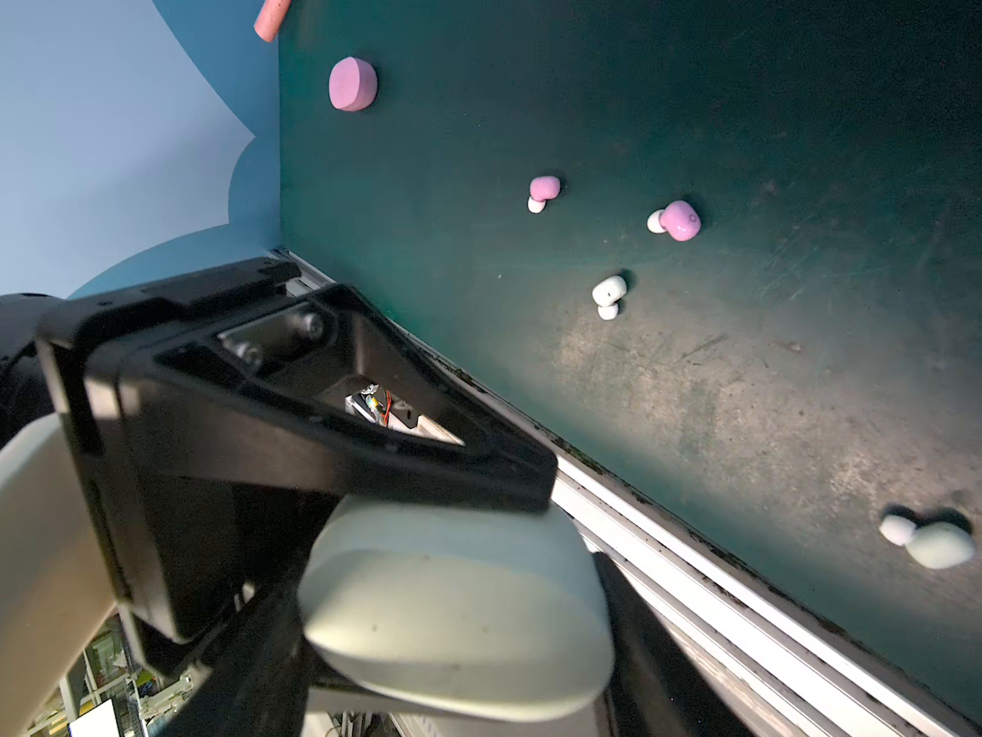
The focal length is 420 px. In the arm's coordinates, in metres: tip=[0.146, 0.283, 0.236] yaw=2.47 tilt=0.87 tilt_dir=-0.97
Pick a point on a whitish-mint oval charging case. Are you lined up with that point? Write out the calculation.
Whitish-mint oval charging case: at (455, 611)
Where the gripper would land if it went straight down: (430, 576)
Offset right in the picture ≈ 0.018 m
Offset up in the picture ≈ 0.010 m, after correcting for the viewing angle (in raw pixels, the point is below the landing spot)
Picture right, in the arm's axes = (cos(yaw), sin(yaw)) = (cos(2.47), sin(2.47)) = (-0.783, 0.622)
Picture up, in the arm's axes = (-sin(yaw), cos(yaw)) = (-0.622, -0.783)
Move = offset right * picture right + offset up * picture up = 0.018 * (-0.783, 0.622) + 0.010 * (-0.622, -0.783) = (-0.020, 0.003) m
Goal = tip + move = (0.146, 0.283) + (-0.020, 0.003) = (0.126, 0.286) m
Distance to move = sqrt((-0.020)^2 + 0.003^2) = 0.02022 m
Lined up (within 0.02 m)? 0.02022 >= 0.02, so no
